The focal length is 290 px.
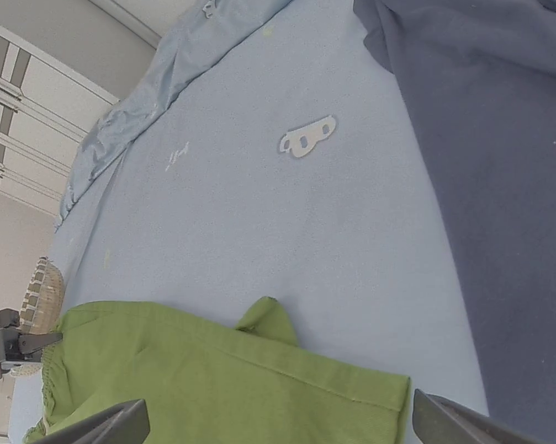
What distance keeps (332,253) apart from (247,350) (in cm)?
7.1

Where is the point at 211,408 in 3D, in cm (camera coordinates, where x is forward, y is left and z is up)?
(13.1, 3.6, -9.9)

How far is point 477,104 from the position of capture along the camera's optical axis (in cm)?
13.1

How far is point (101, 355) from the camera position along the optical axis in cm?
25.9

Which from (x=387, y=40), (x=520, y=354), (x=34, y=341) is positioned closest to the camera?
(x=520, y=354)

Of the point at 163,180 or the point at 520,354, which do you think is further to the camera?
the point at 163,180

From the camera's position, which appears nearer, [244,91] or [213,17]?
[244,91]

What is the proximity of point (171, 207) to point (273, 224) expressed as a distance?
0.173 metres

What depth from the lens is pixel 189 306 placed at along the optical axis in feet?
0.717

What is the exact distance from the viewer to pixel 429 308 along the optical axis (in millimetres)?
112

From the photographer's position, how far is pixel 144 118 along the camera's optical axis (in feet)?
1.973

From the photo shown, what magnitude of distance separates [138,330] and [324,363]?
0.192 metres

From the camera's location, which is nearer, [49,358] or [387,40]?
[387,40]

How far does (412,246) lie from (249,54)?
0.381 m

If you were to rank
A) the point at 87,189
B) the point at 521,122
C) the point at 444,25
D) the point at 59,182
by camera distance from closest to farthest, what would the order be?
the point at 521,122
the point at 444,25
the point at 87,189
the point at 59,182

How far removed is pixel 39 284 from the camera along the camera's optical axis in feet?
1.426

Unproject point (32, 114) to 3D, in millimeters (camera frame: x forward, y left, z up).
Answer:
(1179, 1262, 601)

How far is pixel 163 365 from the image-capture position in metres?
0.180

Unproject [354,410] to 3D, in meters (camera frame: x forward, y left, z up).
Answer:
(0.096, -0.031, -0.074)

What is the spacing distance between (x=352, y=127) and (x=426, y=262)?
110 mm

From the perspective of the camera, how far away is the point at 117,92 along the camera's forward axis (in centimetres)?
117.5

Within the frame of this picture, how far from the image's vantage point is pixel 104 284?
0.376 metres

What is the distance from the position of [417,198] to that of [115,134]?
780 millimetres
